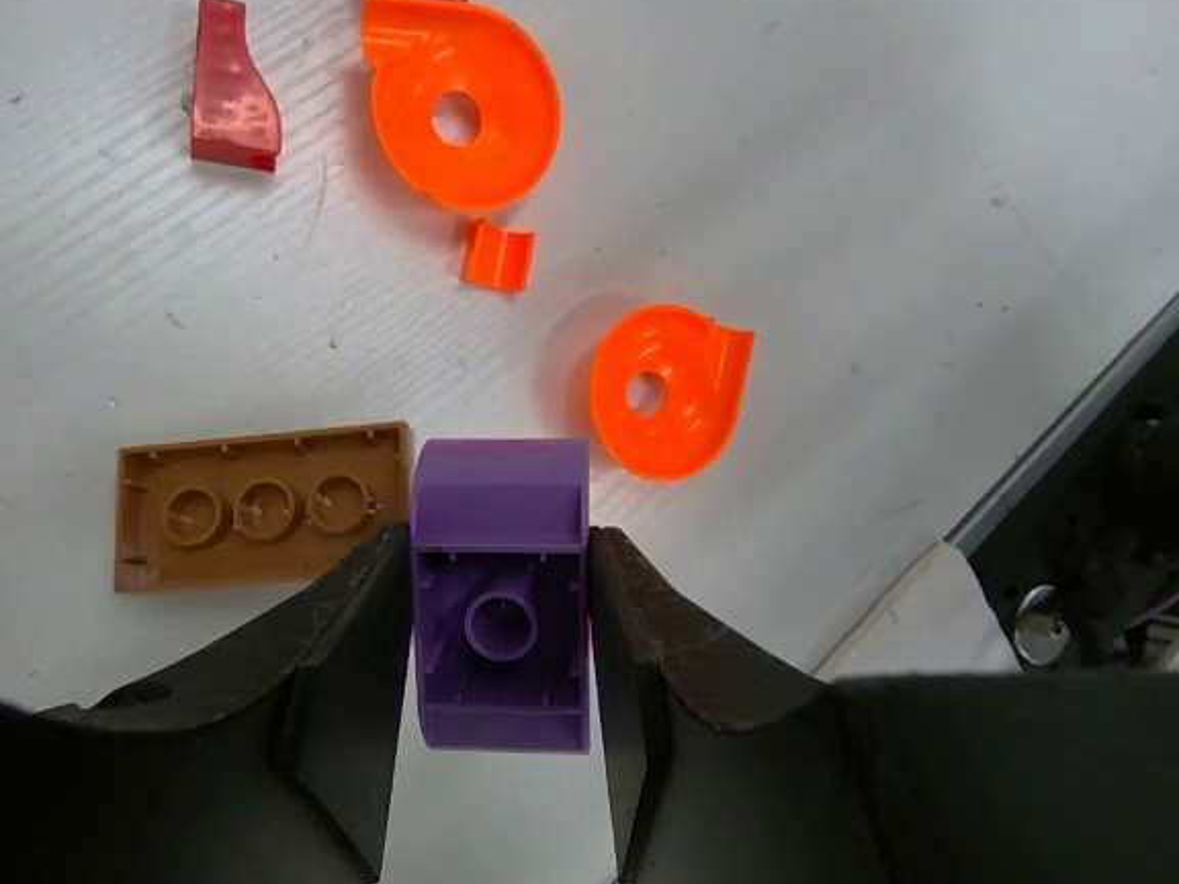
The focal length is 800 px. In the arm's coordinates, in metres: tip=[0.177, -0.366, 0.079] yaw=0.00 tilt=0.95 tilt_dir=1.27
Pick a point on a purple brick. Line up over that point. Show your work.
Purple brick: at (498, 506)
Spot straight below the gripper: (498, 542)
Offset right in the picture ~ -0.003 m
Offset up in the picture ~ 0.007 m
Picture right, in the arm's axes = (cos(yaw), sin(yaw)) = (cos(0.00), sin(0.00)) = (1.000, 0.000)
Picture up, in the arm's axes = (-sin(yaw), cos(yaw)) = (0.000, 1.000)
Move = offset right * picture right + offset up * picture up = -0.003 * (1.000, 0.000) + 0.007 * (0.000, 1.000) = (-0.003, 0.007) m
New position = tip + move = (0.177, -0.366) + (-0.003, 0.007) = (0.174, -0.359) m
Length of the move = sqrt((-0.003)**2 + 0.007**2) = 0.008 m
Lined up before the move (within 0.02 m)? 0.008 < 0.02, so yes
